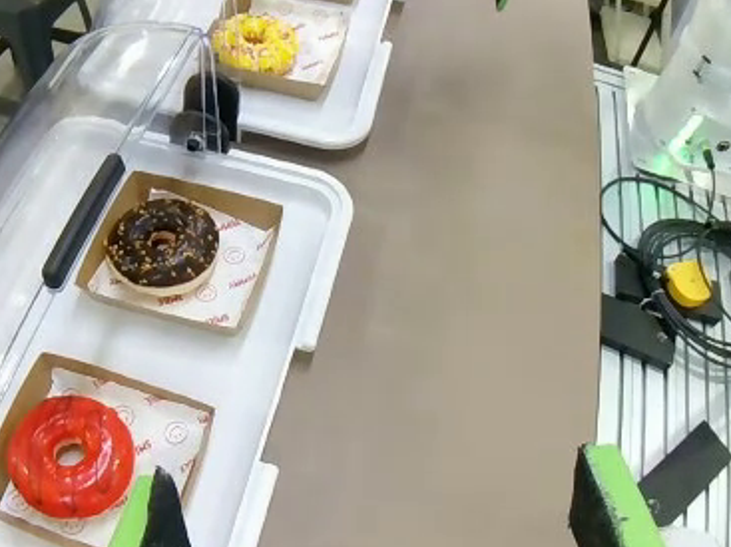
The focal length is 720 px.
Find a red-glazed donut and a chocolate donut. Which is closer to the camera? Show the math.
Red-glazed donut: pixel (64, 490), depth ≈ 45.4 cm
Chocolate donut: pixel (162, 245), depth ≈ 59.1 cm
Compare the depths: 45.4 < 59.1
Answer: red-glazed donut
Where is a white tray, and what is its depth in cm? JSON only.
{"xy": [232, 374], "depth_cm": 55.4}
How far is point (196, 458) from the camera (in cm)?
51.0
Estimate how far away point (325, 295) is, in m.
0.58
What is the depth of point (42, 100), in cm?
49.6
